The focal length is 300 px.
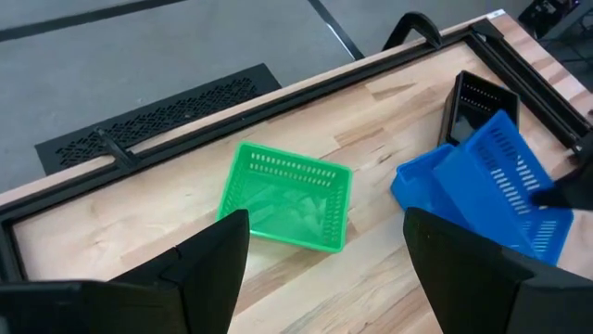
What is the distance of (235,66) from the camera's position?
1610 millimetres

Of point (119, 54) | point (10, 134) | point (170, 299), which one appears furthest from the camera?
point (119, 54)

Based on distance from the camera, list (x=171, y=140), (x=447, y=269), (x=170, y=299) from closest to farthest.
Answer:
(x=170, y=299) < (x=447, y=269) < (x=171, y=140)

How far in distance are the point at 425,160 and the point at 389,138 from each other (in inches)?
4.26

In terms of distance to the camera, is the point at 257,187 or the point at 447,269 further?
the point at 257,187

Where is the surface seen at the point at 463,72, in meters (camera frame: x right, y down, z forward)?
(0.292, -0.173, 0.530)

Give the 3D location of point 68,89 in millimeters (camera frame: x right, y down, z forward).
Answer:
(-1076, -374, 1380)

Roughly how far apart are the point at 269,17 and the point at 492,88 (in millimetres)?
1593

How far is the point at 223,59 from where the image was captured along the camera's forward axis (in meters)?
1.61

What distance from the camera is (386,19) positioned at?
203.0cm

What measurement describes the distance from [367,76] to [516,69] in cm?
35.6

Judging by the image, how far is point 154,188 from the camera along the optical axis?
40.6 centimetres

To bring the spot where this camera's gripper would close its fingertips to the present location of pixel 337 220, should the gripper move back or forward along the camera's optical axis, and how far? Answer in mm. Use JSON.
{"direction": "forward", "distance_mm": 284}

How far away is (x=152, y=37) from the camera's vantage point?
62.57 inches

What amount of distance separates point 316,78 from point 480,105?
1.039 ft

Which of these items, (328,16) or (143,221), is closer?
(143,221)

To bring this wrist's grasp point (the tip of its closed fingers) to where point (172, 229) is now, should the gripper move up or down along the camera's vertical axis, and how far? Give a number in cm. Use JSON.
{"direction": "down", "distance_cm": 5.8}

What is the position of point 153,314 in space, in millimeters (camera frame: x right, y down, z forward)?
(-24, 24, 50)

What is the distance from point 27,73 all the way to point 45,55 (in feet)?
0.42

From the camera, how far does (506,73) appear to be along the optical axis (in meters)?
0.62

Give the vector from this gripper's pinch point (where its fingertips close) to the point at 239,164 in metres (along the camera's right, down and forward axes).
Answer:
(-0.090, -0.026, 0.290)

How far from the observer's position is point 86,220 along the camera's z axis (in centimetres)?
37.4

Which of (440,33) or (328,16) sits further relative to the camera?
(328,16)

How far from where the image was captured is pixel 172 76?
1.51 meters

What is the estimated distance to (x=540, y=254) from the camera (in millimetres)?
353

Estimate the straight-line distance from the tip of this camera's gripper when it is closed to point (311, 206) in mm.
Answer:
328

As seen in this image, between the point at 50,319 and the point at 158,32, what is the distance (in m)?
1.90
